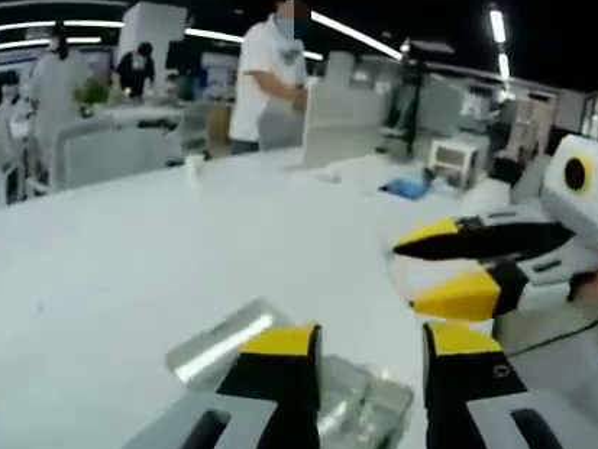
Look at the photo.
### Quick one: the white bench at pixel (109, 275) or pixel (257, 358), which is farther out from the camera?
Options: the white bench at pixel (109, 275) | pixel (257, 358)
the white bench at pixel (109, 275)

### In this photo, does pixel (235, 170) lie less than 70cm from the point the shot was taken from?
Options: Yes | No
No

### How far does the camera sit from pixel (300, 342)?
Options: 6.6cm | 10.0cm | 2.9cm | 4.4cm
10.0cm

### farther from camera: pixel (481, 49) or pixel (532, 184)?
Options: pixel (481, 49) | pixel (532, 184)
pixel (481, 49)

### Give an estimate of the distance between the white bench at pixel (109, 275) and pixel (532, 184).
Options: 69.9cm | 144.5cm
144.5cm

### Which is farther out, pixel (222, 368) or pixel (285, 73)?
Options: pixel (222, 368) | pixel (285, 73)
pixel (285, 73)

